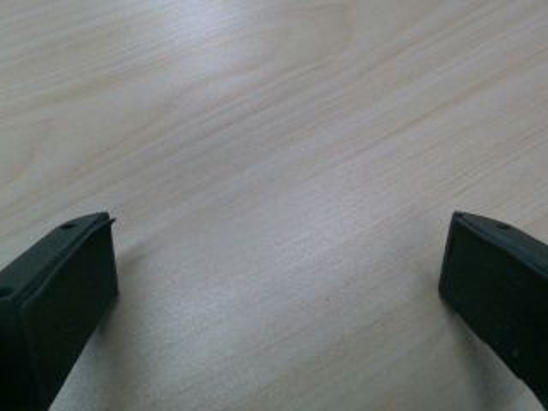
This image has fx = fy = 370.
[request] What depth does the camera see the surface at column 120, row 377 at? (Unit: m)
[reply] 0.090
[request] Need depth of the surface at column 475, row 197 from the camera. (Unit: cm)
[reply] 12.2
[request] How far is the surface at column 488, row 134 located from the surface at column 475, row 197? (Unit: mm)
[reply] 28
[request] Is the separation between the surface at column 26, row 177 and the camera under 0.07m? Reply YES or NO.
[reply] NO
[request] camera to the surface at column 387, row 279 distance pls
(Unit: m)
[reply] 0.107
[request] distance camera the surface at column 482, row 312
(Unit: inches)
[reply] 3.1
